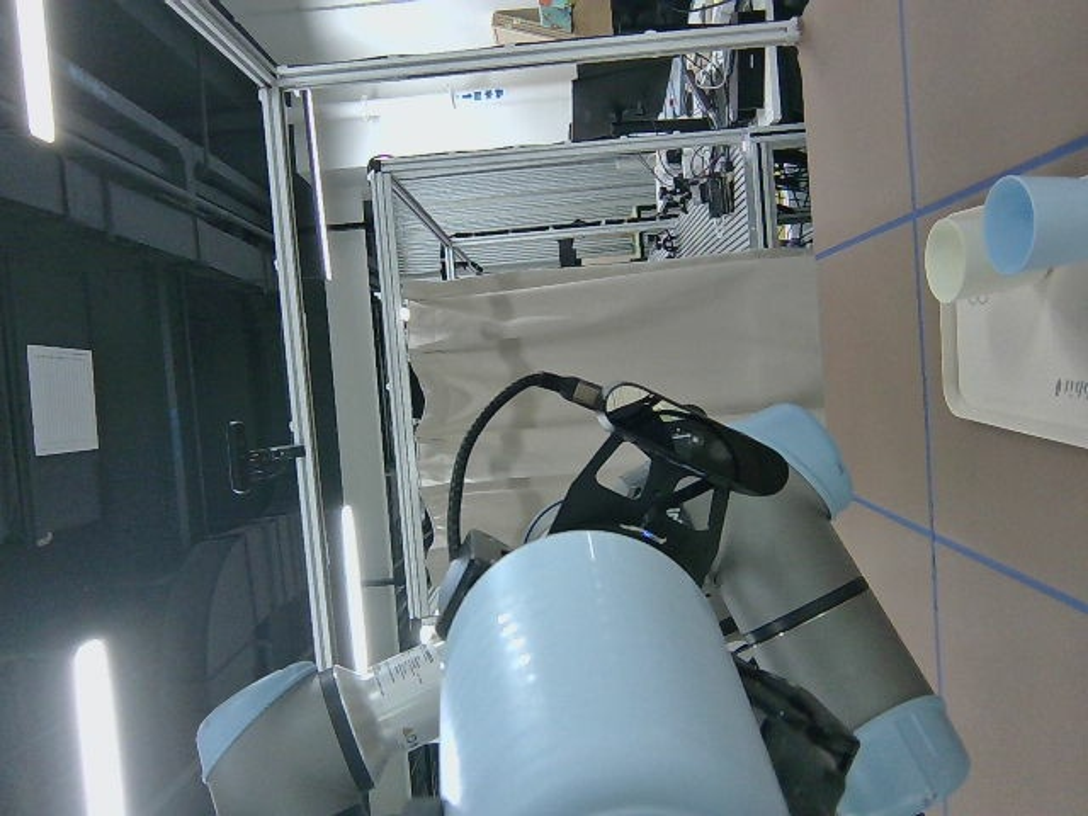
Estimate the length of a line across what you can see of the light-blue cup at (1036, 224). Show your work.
True span ~ 6.8 cm
Opposite edges: (1036, 177), (1036, 269)
Span in the image = 269 - 177 = 92 px
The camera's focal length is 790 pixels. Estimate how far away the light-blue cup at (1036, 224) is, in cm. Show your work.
Distance from the camera = focal length * true span / span in the image = 790 * 6.8 / 92 = 58.4 cm
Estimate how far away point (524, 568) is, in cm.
24.0
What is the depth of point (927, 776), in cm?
40.1
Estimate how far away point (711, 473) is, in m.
0.34
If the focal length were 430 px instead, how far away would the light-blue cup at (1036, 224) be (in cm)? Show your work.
Distance from the camera = focal length * true span / span in the image = 430 * 6.8 / 92 = 31.8 cm
